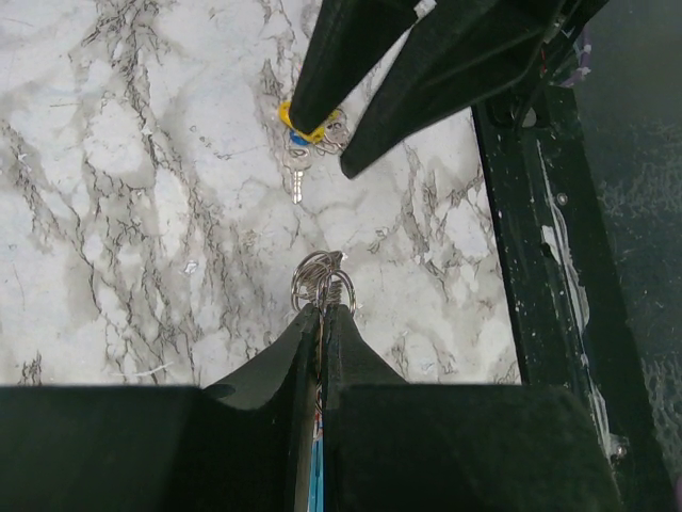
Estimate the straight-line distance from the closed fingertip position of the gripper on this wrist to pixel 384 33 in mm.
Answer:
104

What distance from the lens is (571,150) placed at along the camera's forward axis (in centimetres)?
44.8

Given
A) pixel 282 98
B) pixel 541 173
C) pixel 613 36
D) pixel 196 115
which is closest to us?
pixel 196 115

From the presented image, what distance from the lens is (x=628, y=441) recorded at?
37.5 centimetres

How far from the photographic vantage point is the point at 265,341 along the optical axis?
0.324 meters

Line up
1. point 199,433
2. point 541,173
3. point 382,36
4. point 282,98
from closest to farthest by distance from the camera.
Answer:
1. point 199,433
2. point 382,36
3. point 282,98
4. point 541,173

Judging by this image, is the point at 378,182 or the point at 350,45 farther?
the point at 378,182

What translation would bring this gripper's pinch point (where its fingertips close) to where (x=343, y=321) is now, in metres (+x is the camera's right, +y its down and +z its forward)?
(0.007, -0.001, -0.027)

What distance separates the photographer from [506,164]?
16.68 inches

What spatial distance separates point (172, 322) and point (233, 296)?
49mm

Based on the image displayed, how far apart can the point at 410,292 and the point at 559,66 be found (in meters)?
0.321

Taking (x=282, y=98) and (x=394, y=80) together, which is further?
(x=282, y=98)

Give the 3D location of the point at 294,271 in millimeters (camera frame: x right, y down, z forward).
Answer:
(-41, 8, 343)

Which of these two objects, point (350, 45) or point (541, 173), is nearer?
point (350, 45)

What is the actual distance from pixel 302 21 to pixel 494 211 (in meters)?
0.266

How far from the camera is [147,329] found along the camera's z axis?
1.003ft

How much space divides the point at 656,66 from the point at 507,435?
2.191 ft

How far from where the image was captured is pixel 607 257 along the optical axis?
1.389 feet

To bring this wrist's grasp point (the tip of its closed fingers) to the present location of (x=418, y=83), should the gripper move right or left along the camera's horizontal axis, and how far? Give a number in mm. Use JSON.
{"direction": "right", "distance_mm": 29}

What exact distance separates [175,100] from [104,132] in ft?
0.206

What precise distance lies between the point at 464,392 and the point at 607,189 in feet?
1.653

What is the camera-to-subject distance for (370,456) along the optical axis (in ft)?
0.099

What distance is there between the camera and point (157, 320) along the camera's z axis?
309 mm

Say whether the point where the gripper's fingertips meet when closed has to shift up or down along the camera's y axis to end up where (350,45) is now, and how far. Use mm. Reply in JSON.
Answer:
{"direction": "up", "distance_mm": 92}

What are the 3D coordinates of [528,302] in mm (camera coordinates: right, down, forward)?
(171, 38, 389)

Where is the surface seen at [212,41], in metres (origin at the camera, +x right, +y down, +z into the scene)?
(-0.121, -0.202, 0.380)

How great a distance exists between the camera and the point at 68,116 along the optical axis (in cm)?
33.1
